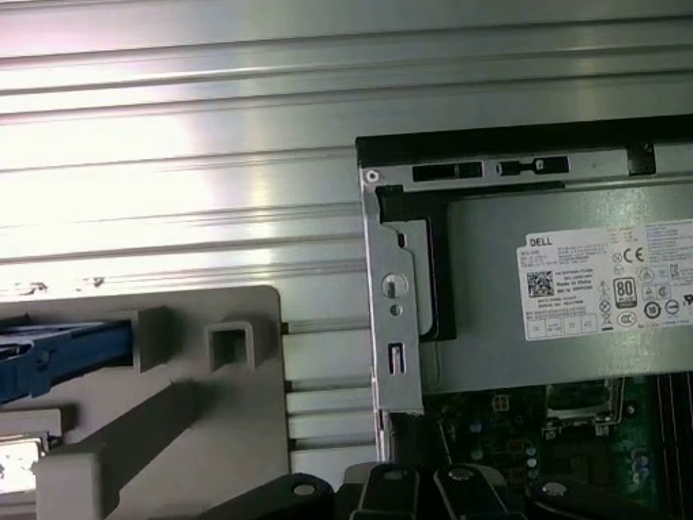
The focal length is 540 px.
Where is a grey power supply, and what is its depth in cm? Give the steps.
Location: (583, 293)
Edge pixels: (544, 152), (566, 380)
Size in pixels = sqrt((566 - 544)**2 + (380 - 152)**2) = 229 px
Real size ~ 9.1 cm
Distance from the camera = focal length * real size / size in pixels = 540 * 9.1 / 229 = 21.5 cm
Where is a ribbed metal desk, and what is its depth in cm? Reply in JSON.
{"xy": [353, 34], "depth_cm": 38.2}
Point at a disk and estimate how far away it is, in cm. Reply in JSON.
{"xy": [38, 362], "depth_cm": 23.5}
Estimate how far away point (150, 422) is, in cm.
29.5
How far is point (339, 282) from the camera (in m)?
0.373
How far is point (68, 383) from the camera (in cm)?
35.8
